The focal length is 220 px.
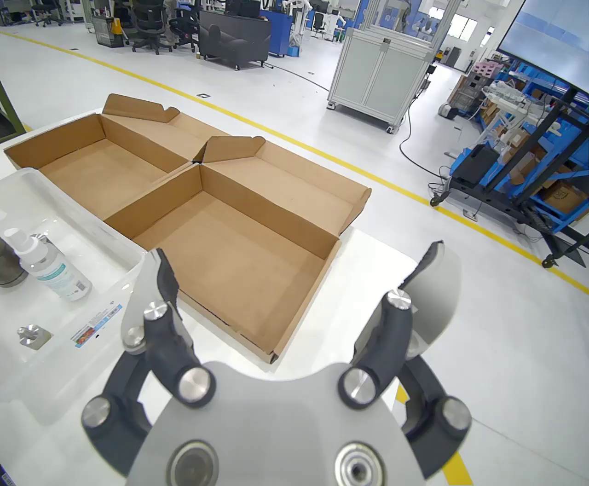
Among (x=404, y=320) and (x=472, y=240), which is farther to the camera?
(x=472, y=240)

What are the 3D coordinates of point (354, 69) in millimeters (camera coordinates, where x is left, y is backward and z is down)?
(-640, -2099, -1598)

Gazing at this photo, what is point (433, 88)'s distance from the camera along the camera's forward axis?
4.332 meters

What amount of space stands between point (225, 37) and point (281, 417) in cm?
387.0

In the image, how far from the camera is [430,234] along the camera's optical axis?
139.1 centimetres

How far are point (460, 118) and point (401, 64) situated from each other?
2.314 meters

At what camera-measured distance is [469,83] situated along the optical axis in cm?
309.6

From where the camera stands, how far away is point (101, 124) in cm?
51.9

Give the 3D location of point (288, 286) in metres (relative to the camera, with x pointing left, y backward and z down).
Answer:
(0.002, -0.375, 0.093)

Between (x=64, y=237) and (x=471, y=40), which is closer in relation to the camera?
(x=64, y=237)

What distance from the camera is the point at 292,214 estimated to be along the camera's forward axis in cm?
40.3

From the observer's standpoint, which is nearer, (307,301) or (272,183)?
(307,301)

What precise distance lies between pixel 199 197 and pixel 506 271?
5.884 feet

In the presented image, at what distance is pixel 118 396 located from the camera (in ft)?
0.215

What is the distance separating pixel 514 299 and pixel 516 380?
1.604 feet

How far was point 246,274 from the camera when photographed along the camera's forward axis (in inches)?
14.82

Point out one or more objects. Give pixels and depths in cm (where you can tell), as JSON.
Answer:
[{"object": "bin", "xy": [91, 229]}, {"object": "bottle", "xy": [47, 270], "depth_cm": 24.5}]

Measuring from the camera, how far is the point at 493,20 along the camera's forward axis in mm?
3893
